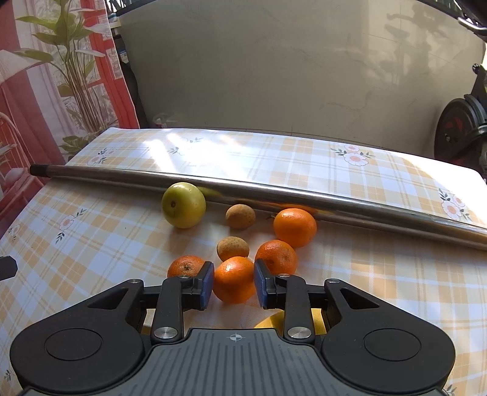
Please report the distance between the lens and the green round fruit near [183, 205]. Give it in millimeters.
237 millimeters

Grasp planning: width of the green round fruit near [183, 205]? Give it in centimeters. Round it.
5 centimeters

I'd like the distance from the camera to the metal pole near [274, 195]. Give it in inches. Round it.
10 inches

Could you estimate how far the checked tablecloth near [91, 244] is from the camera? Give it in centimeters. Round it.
26 centimeters

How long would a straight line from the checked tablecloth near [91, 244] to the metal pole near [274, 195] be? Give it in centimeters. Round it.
24 centimeters

